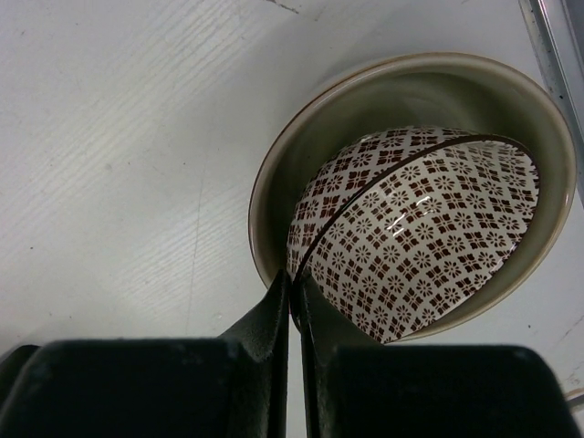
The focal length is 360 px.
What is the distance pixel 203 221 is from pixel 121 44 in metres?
0.102

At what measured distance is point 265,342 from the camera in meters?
0.075

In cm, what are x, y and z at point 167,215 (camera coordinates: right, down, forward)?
(-8.0, -0.5, 21.6)

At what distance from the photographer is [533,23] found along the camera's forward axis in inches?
7.01

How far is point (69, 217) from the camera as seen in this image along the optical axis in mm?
211

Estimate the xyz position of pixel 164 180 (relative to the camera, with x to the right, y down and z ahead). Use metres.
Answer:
(-0.077, -0.025, 0.204)

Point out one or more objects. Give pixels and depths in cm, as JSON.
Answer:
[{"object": "patterned bowl", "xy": [420, 228], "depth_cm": 18.4}, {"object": "beige bowl", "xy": [301, 127], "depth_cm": 13.9}]

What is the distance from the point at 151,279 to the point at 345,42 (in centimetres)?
18.8

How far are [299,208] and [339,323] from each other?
7.7cm

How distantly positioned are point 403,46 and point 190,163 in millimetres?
128

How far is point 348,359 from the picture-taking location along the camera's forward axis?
33mm

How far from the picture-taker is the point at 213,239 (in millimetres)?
228

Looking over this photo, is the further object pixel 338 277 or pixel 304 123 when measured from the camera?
pixel 338 277

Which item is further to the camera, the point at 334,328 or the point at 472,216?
the point at 472,216

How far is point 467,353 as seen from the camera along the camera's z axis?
1.31 inches

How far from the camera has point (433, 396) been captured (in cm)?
3.1

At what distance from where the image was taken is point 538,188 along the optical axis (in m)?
0.158

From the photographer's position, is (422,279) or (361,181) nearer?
(361,181)
